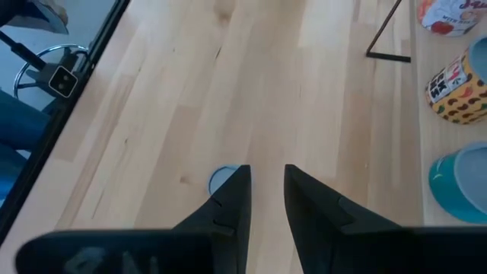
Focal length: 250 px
> What's the left/right, up/down, in/out move that gets the jaws onto the yellow-orange can @ (457, 86), in centimetres? Round it.
right by 18 centimetres, up by 2 centimetres and forward by 13 centimetres
> does the teal tin @ (459, 170) fall within 10 centimetres of gripper tips
no
